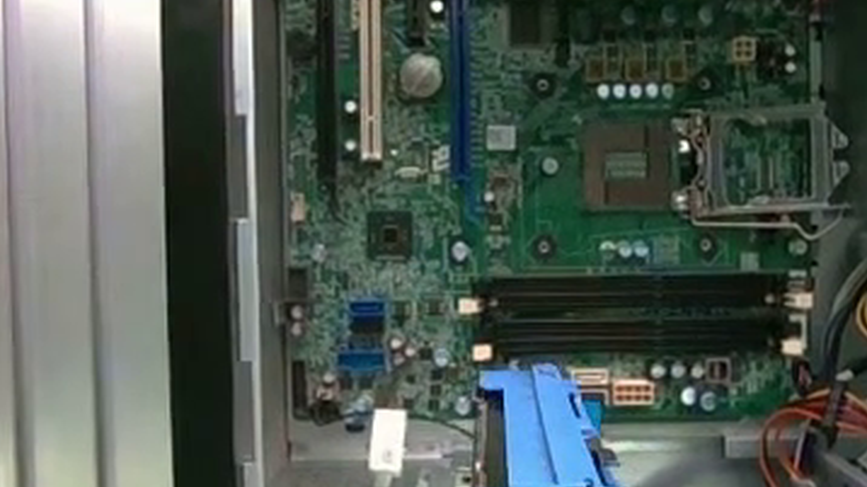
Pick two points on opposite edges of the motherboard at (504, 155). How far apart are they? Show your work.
True size ≈ 24.4 cm
Endpoints: (290, 160), (832, 149)
Size in pixels = √((832 - 290)² + (160 - 149)²) = 542 px
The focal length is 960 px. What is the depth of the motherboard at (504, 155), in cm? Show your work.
Depth = focal length · true size / size in pixels = 960 · 24.4 / 542 = 43.2 cm
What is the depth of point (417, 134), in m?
0.442
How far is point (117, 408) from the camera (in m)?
0.466
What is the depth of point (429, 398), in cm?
44.6
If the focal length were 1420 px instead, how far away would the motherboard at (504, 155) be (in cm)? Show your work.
Depth = focal length · true size / size in pixels = 1420 · 24.4 / 542 = 63.9 cm
